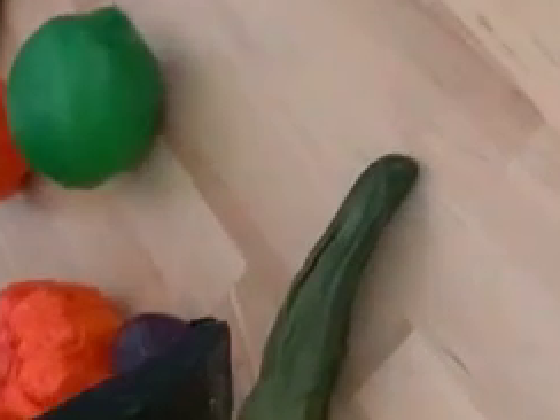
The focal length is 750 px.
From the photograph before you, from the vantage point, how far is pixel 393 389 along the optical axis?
292 mm

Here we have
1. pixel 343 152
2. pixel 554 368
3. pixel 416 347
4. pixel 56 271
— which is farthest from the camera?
pixel 56 271

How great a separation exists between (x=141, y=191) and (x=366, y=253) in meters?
0.158

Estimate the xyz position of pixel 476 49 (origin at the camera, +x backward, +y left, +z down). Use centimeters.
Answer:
(-28.2, -7.6, -6.2)

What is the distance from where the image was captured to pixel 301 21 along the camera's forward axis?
1.122 ft

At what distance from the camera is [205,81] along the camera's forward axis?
37.9 cm

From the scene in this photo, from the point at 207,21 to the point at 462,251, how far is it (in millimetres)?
184

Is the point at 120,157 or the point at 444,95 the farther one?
the point at 120,157

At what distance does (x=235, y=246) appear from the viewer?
0.355 meters

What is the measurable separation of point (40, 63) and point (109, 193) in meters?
0.081

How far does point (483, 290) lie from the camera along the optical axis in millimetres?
270

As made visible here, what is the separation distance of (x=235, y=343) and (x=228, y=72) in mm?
129

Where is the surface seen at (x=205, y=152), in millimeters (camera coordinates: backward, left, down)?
(-374, 34, -28)

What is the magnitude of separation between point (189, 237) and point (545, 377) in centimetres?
19.0

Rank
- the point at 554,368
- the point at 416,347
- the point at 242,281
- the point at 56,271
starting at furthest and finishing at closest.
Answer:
the point at 56,271 > the point at 242,281 > the point at 416,347 > the point at 554,368

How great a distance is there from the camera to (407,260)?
0.293m

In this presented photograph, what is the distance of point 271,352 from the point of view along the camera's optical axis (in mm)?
294

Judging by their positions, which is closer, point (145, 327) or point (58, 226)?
point (145, 327)

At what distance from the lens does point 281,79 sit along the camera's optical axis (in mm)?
347

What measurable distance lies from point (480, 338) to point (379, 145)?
90 millimetres

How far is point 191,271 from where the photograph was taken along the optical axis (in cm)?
37.2

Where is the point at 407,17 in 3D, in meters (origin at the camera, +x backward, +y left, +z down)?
(-0.305, -0.053, -0.080)

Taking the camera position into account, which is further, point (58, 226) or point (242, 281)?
point (58, 226)
